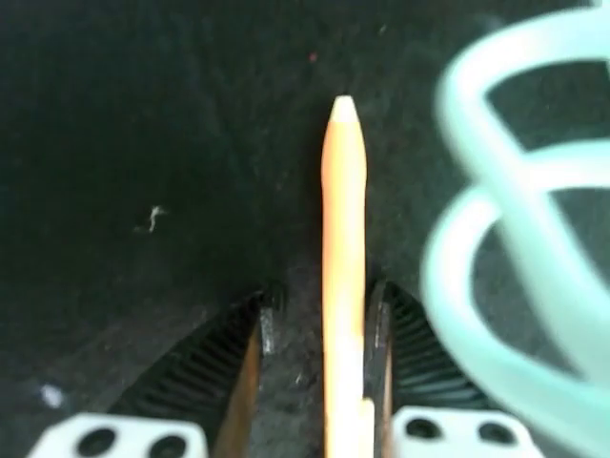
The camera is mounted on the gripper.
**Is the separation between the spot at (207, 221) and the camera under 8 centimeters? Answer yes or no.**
no

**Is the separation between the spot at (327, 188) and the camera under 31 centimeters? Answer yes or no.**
yes

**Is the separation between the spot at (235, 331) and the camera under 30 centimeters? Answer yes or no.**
yes

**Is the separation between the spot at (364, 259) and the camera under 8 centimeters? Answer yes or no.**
no

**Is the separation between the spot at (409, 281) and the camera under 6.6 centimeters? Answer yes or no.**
no

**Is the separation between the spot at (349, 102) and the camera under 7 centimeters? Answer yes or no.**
no

